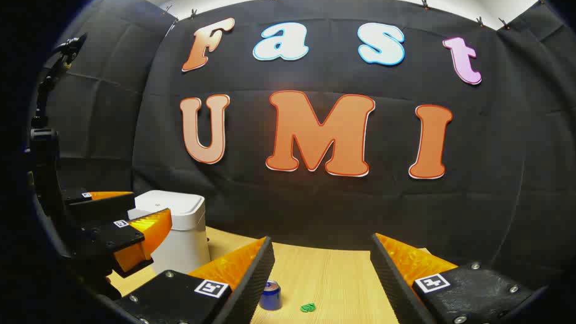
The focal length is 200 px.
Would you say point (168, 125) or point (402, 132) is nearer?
point (402, 132)

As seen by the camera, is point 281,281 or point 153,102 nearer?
point 281,281

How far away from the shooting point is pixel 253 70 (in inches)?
26.02

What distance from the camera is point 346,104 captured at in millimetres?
580

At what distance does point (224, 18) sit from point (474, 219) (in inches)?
61.25

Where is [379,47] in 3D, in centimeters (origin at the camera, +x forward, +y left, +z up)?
(54.1, -31.5, 46.8)

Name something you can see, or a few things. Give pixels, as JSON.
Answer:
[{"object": "small green crumpled paper", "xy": [308, 307]}]

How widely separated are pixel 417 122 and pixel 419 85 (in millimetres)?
155

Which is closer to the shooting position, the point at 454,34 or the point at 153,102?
the point at 454,34

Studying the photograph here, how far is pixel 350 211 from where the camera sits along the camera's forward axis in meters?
0.634

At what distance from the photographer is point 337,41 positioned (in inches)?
22.73

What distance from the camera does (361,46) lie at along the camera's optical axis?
1.821 ft

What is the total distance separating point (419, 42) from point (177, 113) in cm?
105.6

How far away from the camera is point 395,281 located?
7.3 centimetres

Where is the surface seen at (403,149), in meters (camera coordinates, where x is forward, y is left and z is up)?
(0.555, -0.370, 0.043)

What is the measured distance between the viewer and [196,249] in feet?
1.368

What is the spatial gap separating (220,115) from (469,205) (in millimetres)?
1046

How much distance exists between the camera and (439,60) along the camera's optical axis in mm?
480
